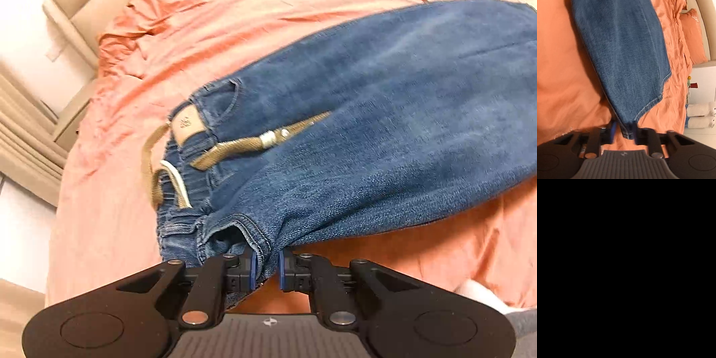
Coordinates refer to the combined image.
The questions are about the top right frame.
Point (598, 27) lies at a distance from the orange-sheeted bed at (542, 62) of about 73 mm.
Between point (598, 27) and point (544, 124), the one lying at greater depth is point (598, 27).
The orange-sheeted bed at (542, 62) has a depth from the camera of 79 mm.
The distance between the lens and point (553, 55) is 89 mm.
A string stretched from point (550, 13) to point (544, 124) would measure 111 mm.
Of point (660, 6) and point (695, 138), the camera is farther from point (695, 138).
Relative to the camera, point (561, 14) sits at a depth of 88 mm.
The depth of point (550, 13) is 77 mm.
